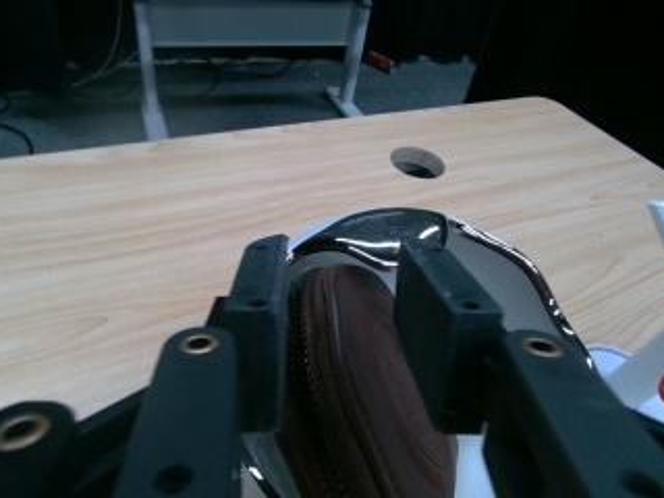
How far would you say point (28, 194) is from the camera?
0.998 feet

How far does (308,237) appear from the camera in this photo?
14.9 cm

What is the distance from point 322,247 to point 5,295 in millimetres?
212

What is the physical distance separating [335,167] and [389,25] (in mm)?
1969

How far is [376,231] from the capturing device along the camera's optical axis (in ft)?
0.50

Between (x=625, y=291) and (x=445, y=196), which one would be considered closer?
(x=625, y=291)

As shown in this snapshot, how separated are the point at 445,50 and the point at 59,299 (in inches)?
95.33

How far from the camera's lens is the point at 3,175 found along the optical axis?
1.028ft

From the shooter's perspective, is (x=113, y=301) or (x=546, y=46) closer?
(x=113, y=301)

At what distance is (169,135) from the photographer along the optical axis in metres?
1.57

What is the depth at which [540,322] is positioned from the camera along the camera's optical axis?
179 millimetres

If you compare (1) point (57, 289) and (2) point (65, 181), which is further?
(2) point (65, 181)

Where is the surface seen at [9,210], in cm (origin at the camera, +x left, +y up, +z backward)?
(22.0, 2.6, -29.0)

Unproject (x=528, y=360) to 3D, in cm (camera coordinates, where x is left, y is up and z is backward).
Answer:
(-2.8, -1.6, -6.6)

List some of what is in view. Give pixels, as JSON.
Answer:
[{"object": "brown disc", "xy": [357, 382]}]

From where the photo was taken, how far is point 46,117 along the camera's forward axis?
1.53 m

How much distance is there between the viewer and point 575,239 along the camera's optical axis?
14.39 inches

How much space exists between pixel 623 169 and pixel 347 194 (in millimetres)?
292
